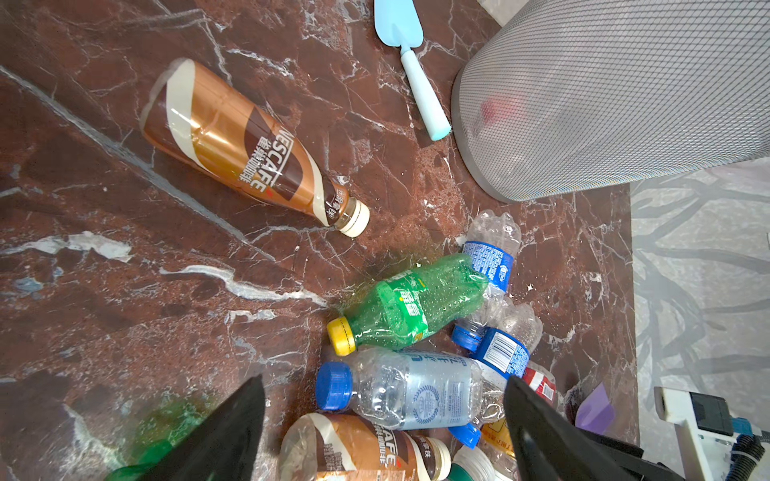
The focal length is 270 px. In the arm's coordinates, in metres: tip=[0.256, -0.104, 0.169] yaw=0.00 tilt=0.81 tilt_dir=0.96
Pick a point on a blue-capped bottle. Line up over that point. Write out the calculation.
Blue-capped bottle: pixel (407, 389)
Going straight down, the gripper lands at: (281, 333)
Error right in the image ≈ 0.092 m
Error up in the image ≈ -0.042 m
Image right, in the arm's axes = (cos(yaw), sin(yaw)) = (cos(0.00), sin(0.00)) = (1.000, 0.000)
Image up, in the arm's axes = (-sin(yaw), cos(yaw)) = (0.000, 1.000)
Move = error right * image right + error up * image up = 0.092 * (1.000, 0.000) + (-0.042) * (0.000, 1.000) = (0.092, -0.042) m
Target = tip + move = (0.256, -0.104) + (0.092, -0.042) = (0.348, -0.146) m
Length of the move = sqrt(0.092^2 + (-0.042)^2) = 0.101 m
Lined up before moving (within 0.02 m)? 0.101 >= 0.02, so no
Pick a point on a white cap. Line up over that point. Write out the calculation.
White cap: pixel (357, 224)
Going straight down, the gripper lands at: (281, 333)
Error right in the image ≈ 0.054 m
Error up in the image ≈ 0.089 m
Image right, in the arm's axes = (cos(yaw), sin(yaw)) = (cos(0.00), sin(0.00)) = (1.000, 0.000)
Image up, in the arm's axes = (-sin(yaw), cos(yaw)) = (0.000, 1.000)
Move = error right * image right + error up * image up = 0.054 * (1.000, 0.000) + 0.089 * (0.000, 1.000) = (0.054, 0.089) m
Target = tip + move = (0.256, -0.104) + (0.054, 0.089) = (0.310, -0.015) m
Length of the move = sqrt(0.054^2 + 0.089^2) = 0.104 m
Lined up before moving (within 0.02 m)? 0.104 >= 0.02, so no
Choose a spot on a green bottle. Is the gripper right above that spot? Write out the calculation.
Green bottle: pixel (413, 303)
Going straight down, the gripper lands at: (281, 333)
Error right in the image ≈ 0.097 m
Error up in the image ≈ 0.023 m
Image right, in the arm's axes = (cos(yaw), sin(yaw)) = (cos(0.00), sin(0.00)) = (1.000, 0.000)
Image up, in the arm's axes = (-sin(yaw), cos(yaw)) = (0.000, 1.000)
Move = error right * image right + error up * image up = 0.097 * (1.000, 0.000) + 0.023 * (0.000, 1.000) = (0.097, 0.023) m
Target = tip + move = (0.256, -0.104) + (0.097, 0.023) = (0.353, -0.081) m
Length of the move = sqrt(0.097^2 + 0.023^2) = 0.100 m
Lined up (within 0.02 m)? 0.100 >= 0.02, so no
